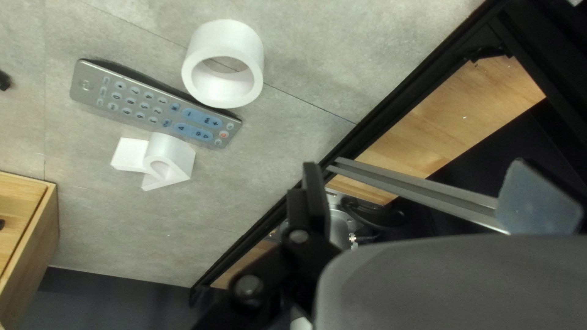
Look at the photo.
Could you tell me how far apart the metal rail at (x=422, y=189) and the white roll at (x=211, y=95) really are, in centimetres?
I'd say 19.9 centimetres.
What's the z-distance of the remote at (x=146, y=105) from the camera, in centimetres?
That's 30.8 centimetres.
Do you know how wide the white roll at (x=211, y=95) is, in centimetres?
It measures about 6.2 centimetres.
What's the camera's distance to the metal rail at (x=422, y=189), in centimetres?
Around 28.0 centimetres.
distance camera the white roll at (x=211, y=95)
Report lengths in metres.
Approximately 0.288 metres.
